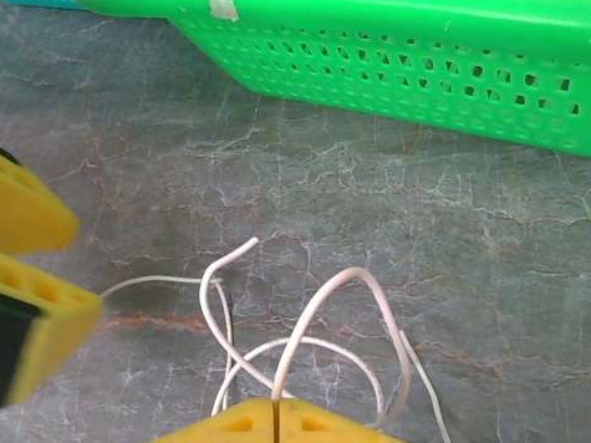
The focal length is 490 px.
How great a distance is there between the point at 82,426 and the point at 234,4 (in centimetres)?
17.7

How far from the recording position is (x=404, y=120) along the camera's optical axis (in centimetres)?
19.5

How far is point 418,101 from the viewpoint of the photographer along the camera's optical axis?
17.2 centimetres

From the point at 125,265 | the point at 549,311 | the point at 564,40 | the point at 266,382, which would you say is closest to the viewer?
the point at 564,40

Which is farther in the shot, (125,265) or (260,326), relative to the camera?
(125,265)

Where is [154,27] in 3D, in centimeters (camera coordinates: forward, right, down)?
(30.5, -8.8, -12.1)

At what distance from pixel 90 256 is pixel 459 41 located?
20.2cm

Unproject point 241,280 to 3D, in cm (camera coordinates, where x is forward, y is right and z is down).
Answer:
(20.4, -2.3, 2.5)

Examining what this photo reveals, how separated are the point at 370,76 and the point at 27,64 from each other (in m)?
0.288

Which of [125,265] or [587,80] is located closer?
[587,80]

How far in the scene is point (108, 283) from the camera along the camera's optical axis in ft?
0.751

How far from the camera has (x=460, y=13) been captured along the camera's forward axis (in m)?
0.099

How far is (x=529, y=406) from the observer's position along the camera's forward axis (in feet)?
0.488

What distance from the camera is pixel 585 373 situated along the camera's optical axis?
14.7 centimetres

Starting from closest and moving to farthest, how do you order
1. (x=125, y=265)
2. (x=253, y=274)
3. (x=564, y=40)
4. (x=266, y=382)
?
1. (x=564, y=40)
2. (x=266, y=382)
3. (x=253, y=274)
4. (x=125, y=265)

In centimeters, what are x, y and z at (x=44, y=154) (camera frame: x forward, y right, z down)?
(29.0, -15.3, -4.0)

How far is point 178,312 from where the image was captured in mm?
207

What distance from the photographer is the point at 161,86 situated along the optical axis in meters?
0.278

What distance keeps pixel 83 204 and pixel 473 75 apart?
20.5 cm

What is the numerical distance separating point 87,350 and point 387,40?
18.0 centimetres

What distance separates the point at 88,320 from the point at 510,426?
5.43 inches

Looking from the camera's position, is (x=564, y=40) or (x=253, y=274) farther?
(x=253, y=274)

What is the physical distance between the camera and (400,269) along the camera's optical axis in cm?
18.2
